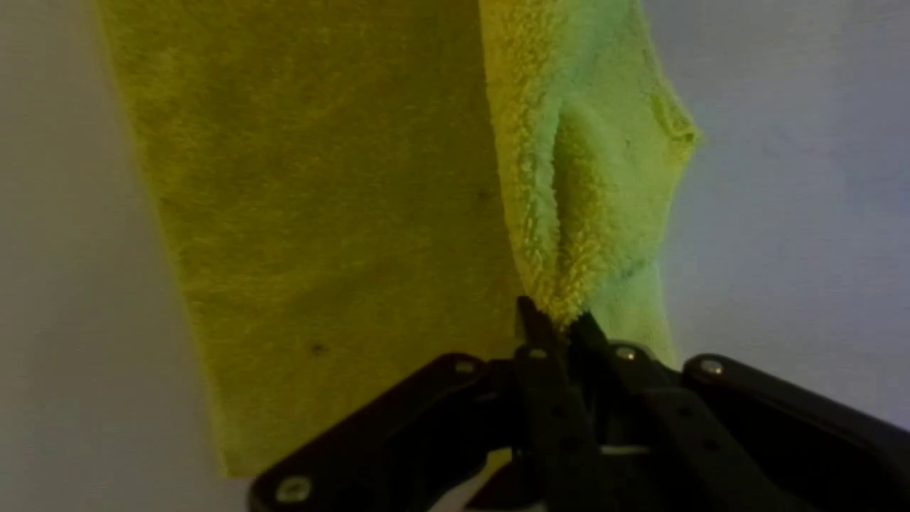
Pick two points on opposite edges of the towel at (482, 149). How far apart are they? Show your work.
Actual span ≈ 21.5 cm
Edges: (164, 239), (671, 97)
Span in the image = √((671 − 164)² + (239 − 97)²) = 527 px
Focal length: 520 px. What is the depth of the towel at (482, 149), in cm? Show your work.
Depth = focal length × actual span / span in the image = 520 × 21.5 / 527 = 21.2 cm
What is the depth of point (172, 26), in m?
0.193
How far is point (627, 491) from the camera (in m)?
0.086
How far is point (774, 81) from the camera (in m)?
0.211
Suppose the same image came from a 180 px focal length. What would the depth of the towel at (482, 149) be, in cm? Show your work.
Depth = focal length × actual span / span in the image = 180 × 21.5 / 527 = 7.3 cm
